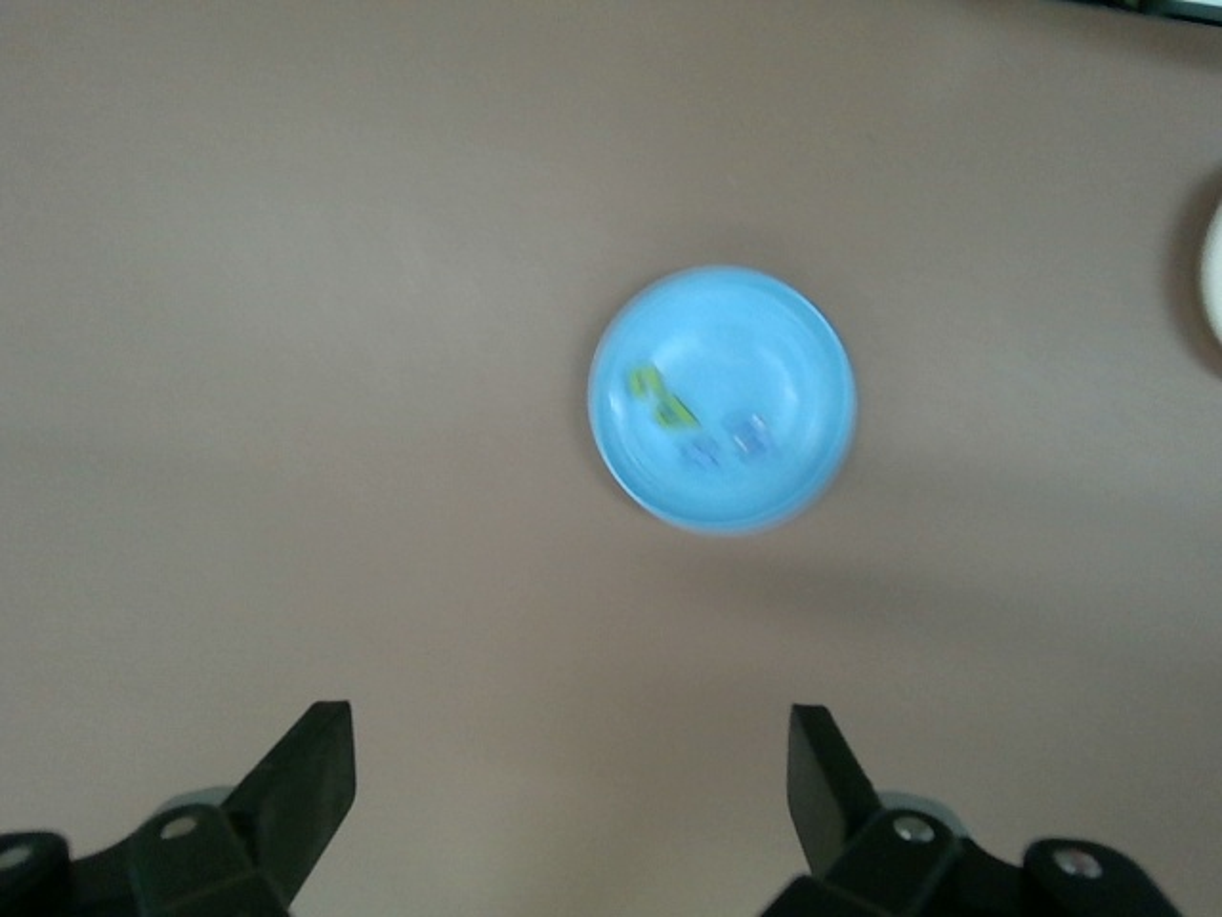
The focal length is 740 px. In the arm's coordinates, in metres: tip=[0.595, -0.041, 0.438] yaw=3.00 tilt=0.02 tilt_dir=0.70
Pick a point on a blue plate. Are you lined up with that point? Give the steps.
Blue plate: at (722, 402)
Where the gripper would land: (611, 489)
Gap right in the picture ≈ 0.090 m
Gap up in the picture ≈ 0.068 m
Picture right, in the arm's axes = (cos(yaw), sin(yaw)) = (cos(3.00), sin(3.00)) = (-0.990, 0.141)
Picture up, in the arm's axes = (-sin(yaw), cos(yaw)) = (-0.141, -0.990)
Move = gap right * picture right + gap up * picture up = 0.090 * (-0.990, 0.141) + 0.068 * (-0.141, -0.990) = (-0.099, -0.055) m
New position = tip + move = (0.595, -0.041) + (-0.099, -0.055) = (0.496, -0.096) m
Distance to move = sqrt((-0.099)^2 + (-0.055)^2) = 0.113 m
Lined up (within 0.02 m)? 0.113 >= 0.02, so no
